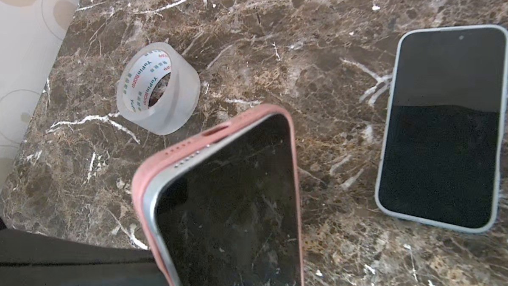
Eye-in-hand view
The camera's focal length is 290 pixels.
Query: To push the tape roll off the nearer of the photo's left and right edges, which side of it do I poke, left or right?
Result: Right
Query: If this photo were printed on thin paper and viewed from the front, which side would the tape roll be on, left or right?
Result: Left
